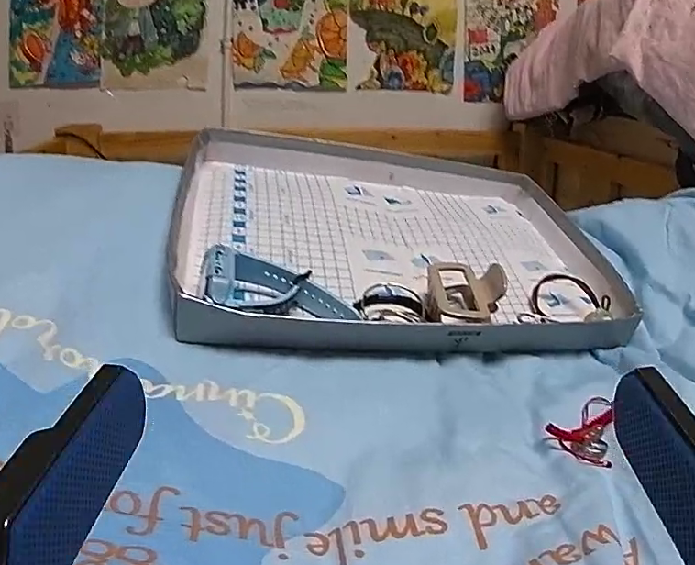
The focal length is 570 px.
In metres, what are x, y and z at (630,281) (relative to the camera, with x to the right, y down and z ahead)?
(0.263, 0.004, 0.483)

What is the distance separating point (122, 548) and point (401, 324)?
0.701ft

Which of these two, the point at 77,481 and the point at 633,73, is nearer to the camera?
the point at 77,481

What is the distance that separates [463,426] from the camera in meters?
0.30

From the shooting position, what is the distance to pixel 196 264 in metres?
0.39

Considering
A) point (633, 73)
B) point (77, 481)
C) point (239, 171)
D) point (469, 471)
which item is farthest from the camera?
point (633, 73)

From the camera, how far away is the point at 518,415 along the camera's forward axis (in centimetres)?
31.9

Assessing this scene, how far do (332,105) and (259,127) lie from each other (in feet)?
0.57

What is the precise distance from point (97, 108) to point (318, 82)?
1.703ft

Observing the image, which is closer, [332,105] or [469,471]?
[469,471]

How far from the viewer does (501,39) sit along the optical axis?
1233mm

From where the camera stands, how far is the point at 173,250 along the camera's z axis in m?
0.36

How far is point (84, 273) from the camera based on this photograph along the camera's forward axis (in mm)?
330

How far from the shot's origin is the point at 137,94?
3.836 ft

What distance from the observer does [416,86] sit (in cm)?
125.0

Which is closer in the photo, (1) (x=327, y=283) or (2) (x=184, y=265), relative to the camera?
(2) (x=184, y=265)

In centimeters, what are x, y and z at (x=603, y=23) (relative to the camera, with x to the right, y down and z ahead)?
(42.7, -42.3, 80.0)

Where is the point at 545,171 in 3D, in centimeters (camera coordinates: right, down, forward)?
(45.7, -25.2, 123.5)

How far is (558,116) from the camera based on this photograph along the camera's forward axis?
3.456 ft

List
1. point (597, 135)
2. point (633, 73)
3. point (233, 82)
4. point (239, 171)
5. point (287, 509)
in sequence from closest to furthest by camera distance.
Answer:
point (287, 509)
point (239, 171)
point (633, 73)
point (597, 135)
point (233, 82)

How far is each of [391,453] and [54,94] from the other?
48.07 inches

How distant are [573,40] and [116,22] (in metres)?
0.98

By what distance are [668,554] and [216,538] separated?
0.624 ft
